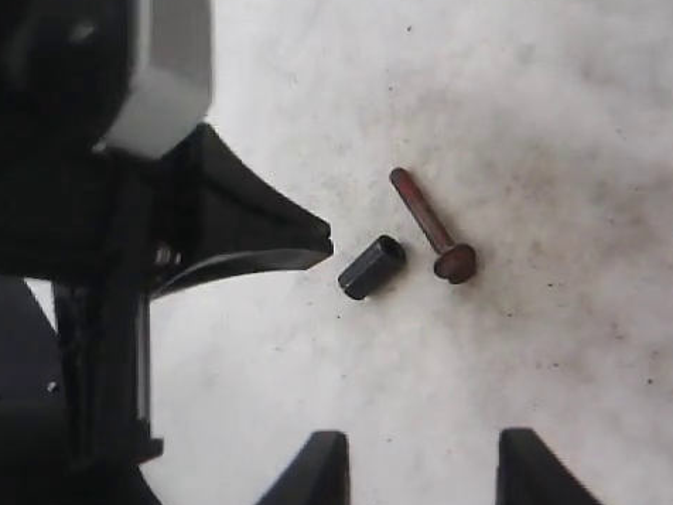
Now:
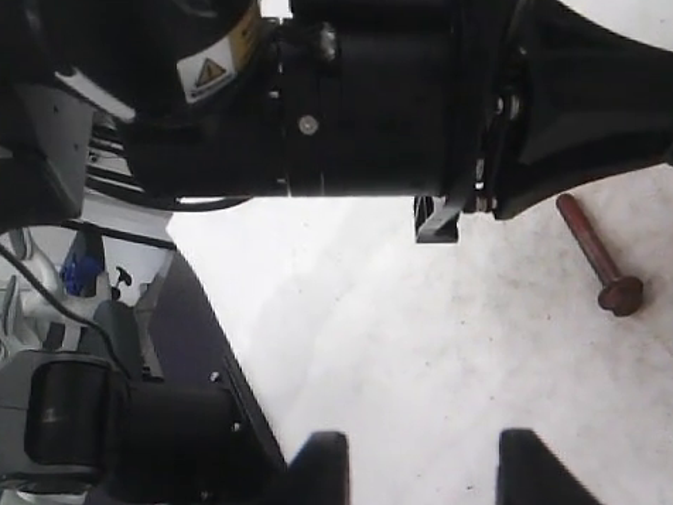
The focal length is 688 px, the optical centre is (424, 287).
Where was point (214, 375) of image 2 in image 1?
[51, 385]
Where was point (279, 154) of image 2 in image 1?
moved
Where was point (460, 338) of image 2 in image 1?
[308, 320]
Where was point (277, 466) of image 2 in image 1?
[130, 472]
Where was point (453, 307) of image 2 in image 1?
[298, 289]
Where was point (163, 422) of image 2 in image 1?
out of view
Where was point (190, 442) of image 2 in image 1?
[28, 460]
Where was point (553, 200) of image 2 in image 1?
[386, 174]
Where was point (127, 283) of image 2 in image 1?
out of view
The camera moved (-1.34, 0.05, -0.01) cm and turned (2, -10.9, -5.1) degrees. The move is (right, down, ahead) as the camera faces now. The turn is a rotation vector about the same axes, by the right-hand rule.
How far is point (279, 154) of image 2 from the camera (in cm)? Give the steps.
In image 1: it moved, so can't triangulate
Estimated depth ≈ 21.2 cm
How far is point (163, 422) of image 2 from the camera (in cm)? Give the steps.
In image 1: out of view, so can't triangulate
Estimated depth ≈ 56.1 cm
